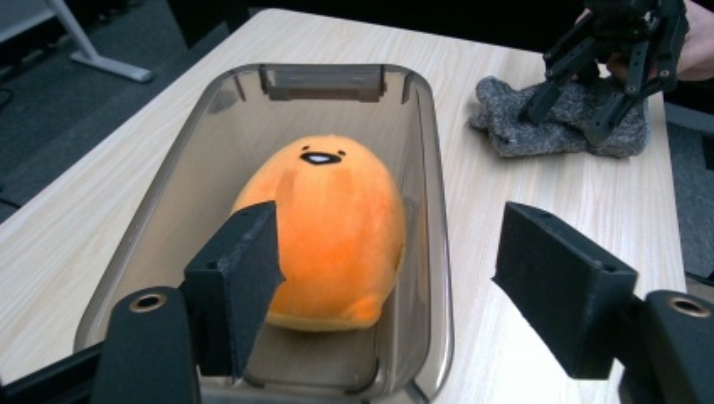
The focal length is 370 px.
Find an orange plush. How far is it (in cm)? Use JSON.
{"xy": [325, 231], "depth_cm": 21.9}
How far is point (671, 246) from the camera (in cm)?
31.5
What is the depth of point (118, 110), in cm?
159.3
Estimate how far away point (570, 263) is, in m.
0.072
